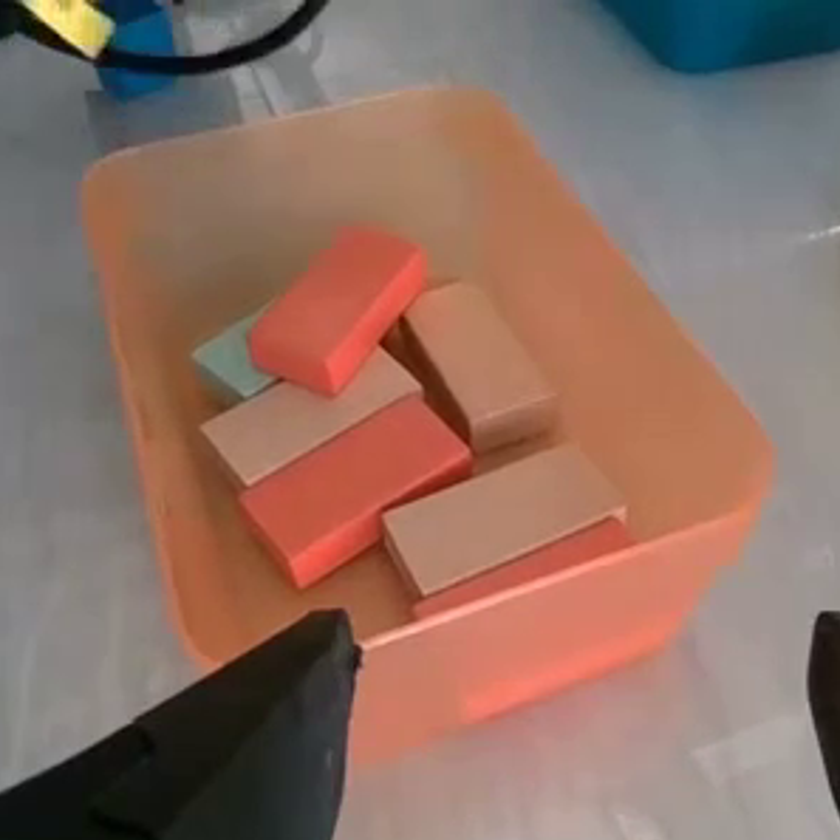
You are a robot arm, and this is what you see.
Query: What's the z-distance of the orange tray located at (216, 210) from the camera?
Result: Depth: 281mm.
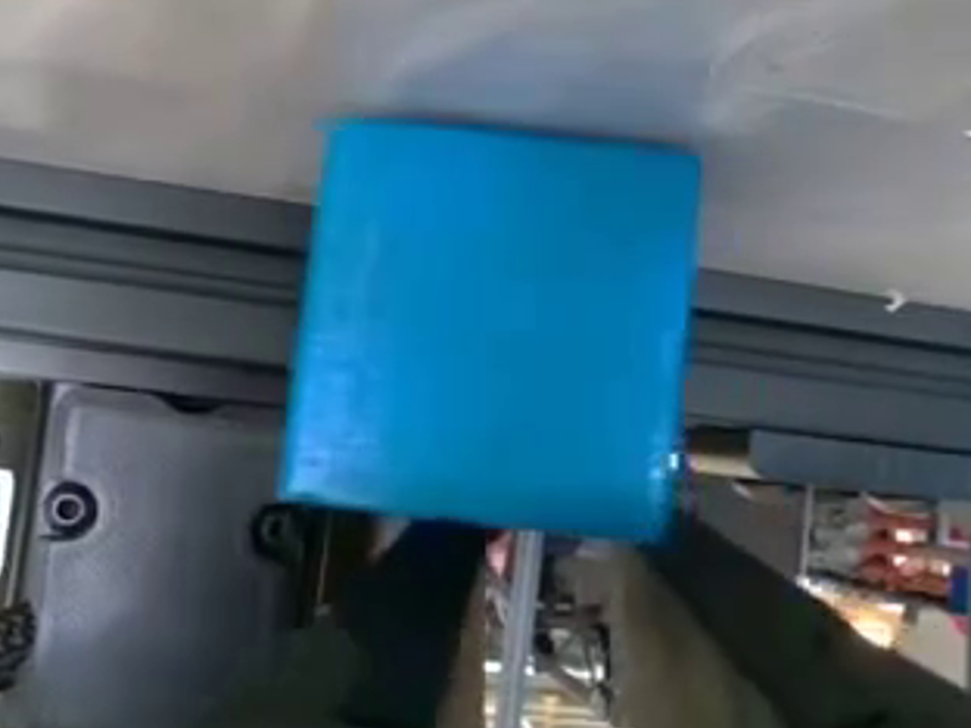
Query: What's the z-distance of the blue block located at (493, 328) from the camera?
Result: Depth: 83mm.
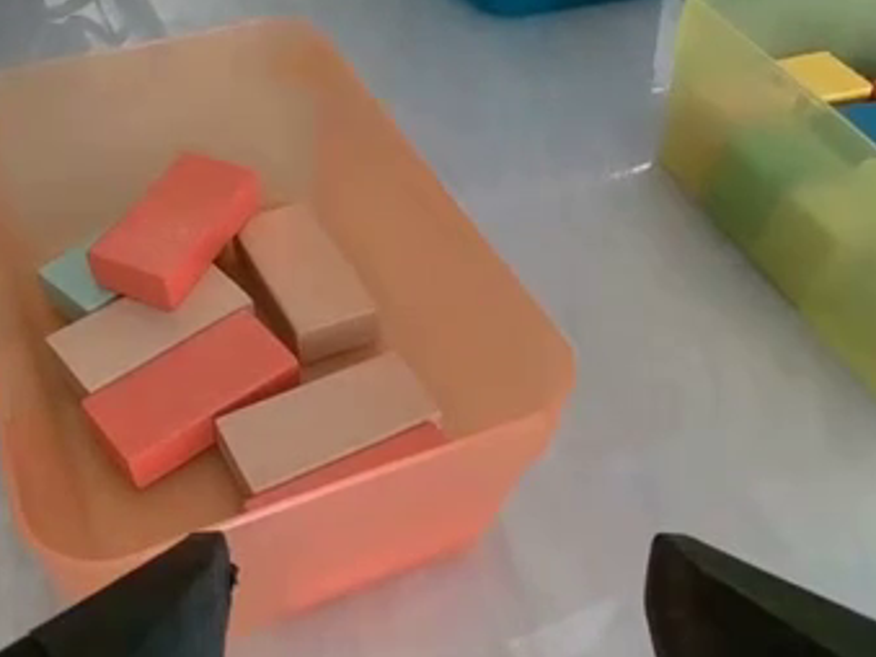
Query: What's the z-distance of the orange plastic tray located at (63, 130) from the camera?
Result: Depth: 273mm.
